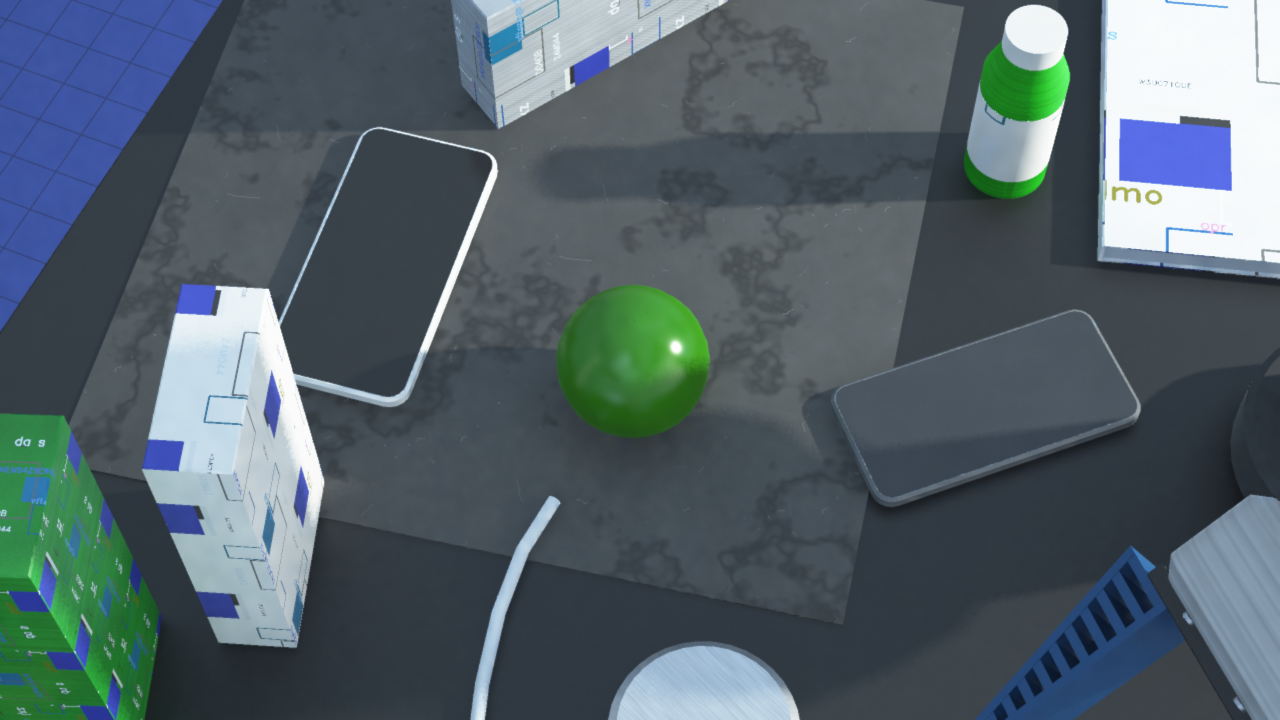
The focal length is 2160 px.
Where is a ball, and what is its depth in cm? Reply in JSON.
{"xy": [633, 361], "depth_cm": 100.0}
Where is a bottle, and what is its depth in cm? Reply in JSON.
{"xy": [1018, 104], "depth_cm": 106.2}
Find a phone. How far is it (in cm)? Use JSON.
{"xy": [384, 265], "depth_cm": 110.0}
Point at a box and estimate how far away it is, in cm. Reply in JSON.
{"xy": [236, 464], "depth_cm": 85.7}
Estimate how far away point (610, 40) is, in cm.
115.4
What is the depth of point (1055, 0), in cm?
119.7
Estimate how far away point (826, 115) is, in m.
1.156
